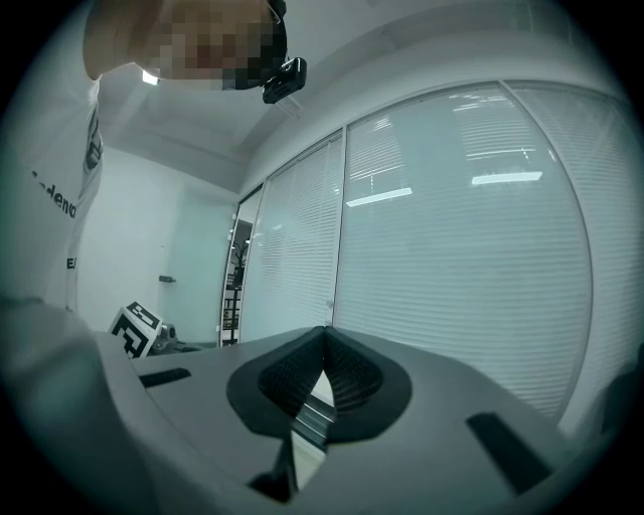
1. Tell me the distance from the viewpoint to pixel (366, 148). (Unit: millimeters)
759
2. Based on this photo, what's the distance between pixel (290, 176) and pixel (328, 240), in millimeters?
859
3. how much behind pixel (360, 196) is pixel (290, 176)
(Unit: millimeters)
547
